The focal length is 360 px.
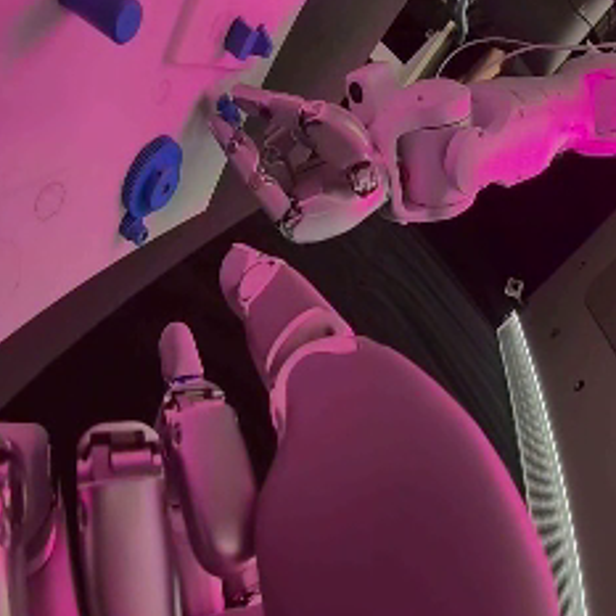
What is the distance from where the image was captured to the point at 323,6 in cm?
37.3

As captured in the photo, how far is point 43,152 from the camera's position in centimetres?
16.1

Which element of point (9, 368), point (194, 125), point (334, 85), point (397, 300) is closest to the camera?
point (9, 368)

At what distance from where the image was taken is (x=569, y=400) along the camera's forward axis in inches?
77.77

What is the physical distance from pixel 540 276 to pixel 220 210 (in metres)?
3.14

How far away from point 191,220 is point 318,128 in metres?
0.23

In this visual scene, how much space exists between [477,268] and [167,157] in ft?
9.83

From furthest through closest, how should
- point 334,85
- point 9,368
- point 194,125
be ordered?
point 334,85 > point 194,125 > point 9,368

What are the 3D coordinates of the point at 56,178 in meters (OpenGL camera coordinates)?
(-0.150, 0.070, -0.181)

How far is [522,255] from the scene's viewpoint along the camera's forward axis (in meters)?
2.73

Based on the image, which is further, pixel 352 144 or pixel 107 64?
pixel 352 144

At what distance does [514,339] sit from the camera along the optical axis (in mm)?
2715

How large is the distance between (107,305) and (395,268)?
174.3 centimetres

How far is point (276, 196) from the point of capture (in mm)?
289

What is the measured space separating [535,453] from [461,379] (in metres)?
0.75

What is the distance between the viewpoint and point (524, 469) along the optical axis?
196.0 cm

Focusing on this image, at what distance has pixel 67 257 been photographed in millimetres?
235

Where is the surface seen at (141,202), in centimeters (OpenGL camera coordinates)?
(-13.3, 7.3, -27.0)

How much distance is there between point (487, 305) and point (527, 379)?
693 mm

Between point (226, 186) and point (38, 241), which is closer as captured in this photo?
point (38, 241)

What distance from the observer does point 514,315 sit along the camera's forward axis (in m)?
2.89

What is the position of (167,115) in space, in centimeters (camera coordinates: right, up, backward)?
(-10.6, 12.6, -25.7)

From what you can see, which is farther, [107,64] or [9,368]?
[9,368]
